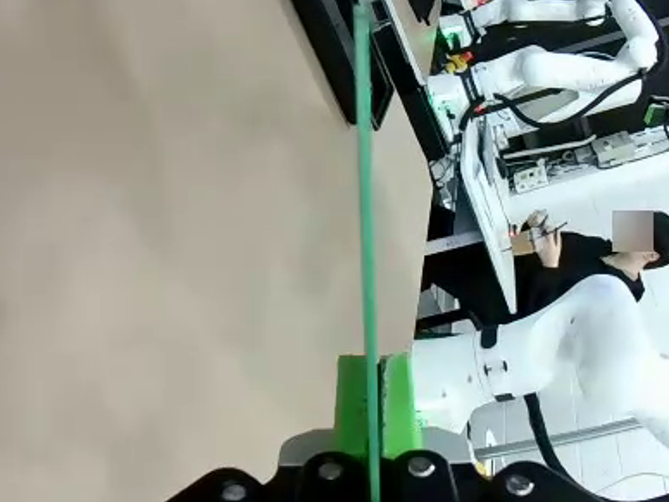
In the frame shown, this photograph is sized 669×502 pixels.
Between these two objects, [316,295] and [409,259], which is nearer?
[316,295]

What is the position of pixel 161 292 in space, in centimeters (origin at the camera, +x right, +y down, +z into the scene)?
(-8.9, 2.2, 31.3)

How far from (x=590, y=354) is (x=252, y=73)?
2.000 ft

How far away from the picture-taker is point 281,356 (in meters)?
0.408

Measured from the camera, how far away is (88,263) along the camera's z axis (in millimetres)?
271

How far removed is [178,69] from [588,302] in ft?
2.289

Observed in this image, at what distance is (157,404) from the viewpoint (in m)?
0.289

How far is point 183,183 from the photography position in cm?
35.5

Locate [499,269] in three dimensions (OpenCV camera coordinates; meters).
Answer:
(0.567, 0.068, 2.107)

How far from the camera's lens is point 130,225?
30.3cm

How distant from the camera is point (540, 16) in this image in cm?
239.7

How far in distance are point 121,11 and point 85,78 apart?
6.4cm

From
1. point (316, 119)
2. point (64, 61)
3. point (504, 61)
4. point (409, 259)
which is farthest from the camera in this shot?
point (504, 61)

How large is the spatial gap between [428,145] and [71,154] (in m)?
1.695

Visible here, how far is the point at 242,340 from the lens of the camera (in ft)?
1.214

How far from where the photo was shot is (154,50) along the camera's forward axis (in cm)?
35.3

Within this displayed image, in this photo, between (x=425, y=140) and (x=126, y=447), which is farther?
(x=425, y=140)

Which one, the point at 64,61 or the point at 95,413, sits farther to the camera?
the point at 64,61

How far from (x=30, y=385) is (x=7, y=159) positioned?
93 mm

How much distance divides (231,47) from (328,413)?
278 millimetres

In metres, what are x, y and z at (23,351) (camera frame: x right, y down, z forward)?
(-0.123, 0.040, 0.225)

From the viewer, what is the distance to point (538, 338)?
0.861m

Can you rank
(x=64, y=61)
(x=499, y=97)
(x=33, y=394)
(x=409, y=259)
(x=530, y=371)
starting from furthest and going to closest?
(x=499, y=97) → (x=530, y=371) → (x=409, y=259) → (x=64, y=61) → (x=33, y=394)
